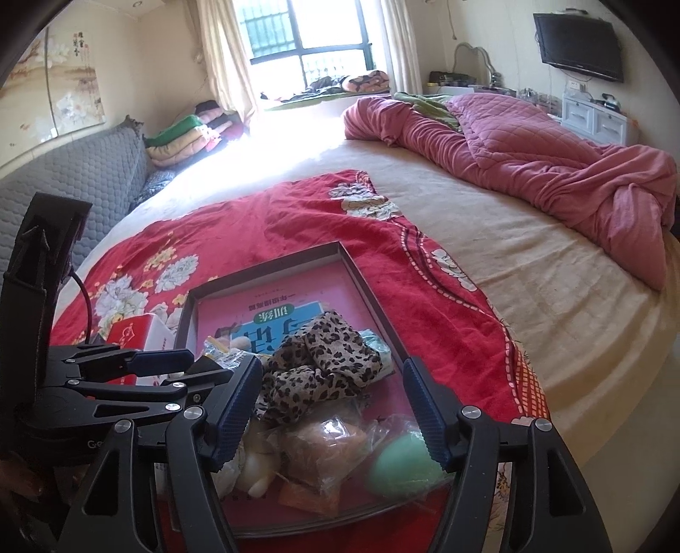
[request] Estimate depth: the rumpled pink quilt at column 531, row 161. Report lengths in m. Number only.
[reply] 0.413
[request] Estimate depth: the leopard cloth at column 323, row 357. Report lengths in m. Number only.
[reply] 0.179
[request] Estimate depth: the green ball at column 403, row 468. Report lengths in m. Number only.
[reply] 0.133
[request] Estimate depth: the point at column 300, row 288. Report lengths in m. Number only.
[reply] 0.334
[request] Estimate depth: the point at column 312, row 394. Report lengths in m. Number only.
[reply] 0.158
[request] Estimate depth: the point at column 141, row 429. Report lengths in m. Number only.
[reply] 0.065
